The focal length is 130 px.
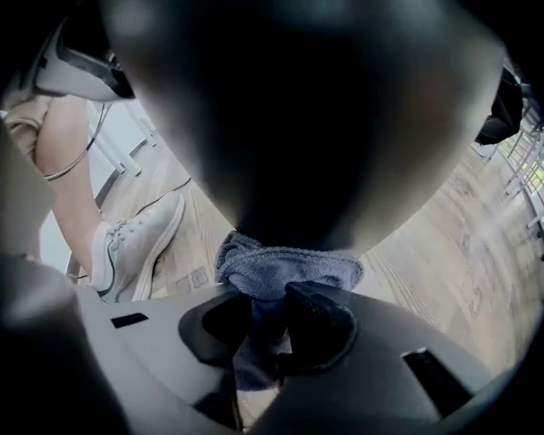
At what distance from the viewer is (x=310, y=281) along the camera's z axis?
87 millimetres

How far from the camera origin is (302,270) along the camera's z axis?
0.289ft

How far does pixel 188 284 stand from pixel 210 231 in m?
0.10

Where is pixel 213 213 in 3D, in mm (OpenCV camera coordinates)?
(-123, -6, 262)

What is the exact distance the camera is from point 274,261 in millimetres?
86

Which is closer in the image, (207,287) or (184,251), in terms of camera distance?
(207,287)

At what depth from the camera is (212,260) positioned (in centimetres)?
20.4

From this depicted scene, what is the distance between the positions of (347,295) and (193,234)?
0.27 meters

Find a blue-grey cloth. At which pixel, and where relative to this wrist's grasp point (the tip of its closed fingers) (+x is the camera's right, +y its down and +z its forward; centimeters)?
(289,267), offset (2.0, -1.7, -1.9)

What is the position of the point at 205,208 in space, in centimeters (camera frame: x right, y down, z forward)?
(-15.0, -1.8, 27.5)

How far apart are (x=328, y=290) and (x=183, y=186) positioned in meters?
0.43

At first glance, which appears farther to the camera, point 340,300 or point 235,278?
point 235,278

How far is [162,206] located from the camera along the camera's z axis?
239mm

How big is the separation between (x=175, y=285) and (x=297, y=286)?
0.23m

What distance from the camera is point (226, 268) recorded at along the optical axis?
89 millimetres

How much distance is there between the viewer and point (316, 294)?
0.217 ft

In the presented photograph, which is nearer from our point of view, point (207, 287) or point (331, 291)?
point (331, 291)

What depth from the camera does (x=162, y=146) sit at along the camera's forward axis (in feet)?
2.53
